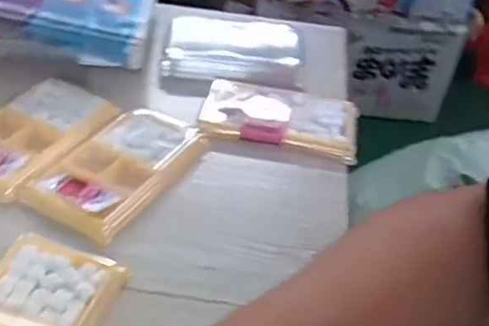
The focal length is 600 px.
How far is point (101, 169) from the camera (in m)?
0.455
